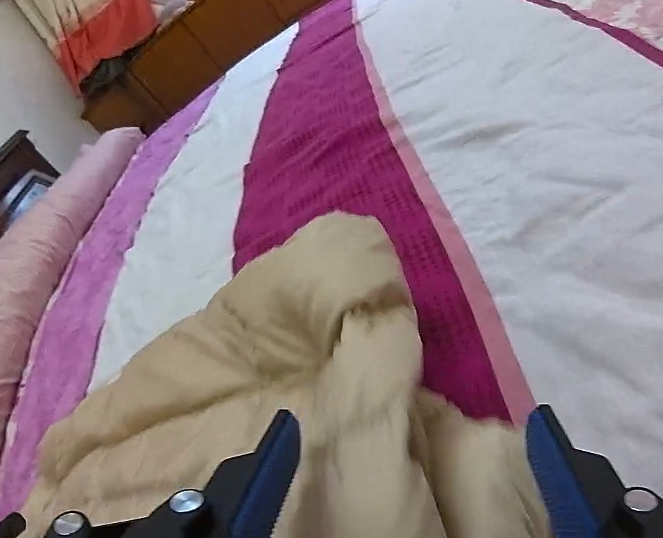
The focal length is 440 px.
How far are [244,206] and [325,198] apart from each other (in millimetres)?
131

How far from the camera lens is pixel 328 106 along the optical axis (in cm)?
49.5

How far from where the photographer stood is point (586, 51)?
0.275 metres

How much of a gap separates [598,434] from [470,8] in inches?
20.68

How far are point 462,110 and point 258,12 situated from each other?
6.059ft

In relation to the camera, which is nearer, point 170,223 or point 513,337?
point 513,337

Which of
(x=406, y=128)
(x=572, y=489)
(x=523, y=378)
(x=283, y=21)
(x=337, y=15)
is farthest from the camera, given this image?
(x=283, y=21)

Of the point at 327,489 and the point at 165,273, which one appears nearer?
the point at 327,489

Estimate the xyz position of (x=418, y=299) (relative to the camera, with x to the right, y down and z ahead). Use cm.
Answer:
(4.8, 1.7, 23.9)

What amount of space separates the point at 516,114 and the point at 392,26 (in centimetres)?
40.7

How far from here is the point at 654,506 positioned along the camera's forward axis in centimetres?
5.4

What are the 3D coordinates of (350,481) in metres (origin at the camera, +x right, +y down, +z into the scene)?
(0.004, 0.069, 0.130)

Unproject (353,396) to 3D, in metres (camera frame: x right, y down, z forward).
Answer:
(0.007, 0.046, 0.153)

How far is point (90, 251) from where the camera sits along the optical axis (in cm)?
92.7

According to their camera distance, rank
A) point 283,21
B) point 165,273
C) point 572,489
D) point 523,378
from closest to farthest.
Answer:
point 572,489, point 523,378, point 165,273, point 283,21

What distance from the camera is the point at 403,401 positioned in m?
0.142

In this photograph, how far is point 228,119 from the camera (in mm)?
784

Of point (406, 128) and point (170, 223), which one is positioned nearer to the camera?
point (406, 128)

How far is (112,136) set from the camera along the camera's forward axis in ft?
4.629

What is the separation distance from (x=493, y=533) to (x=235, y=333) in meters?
0.159

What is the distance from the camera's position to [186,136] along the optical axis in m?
0.986

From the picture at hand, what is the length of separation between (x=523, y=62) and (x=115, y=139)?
1478mm

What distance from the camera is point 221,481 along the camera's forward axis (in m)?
0.083
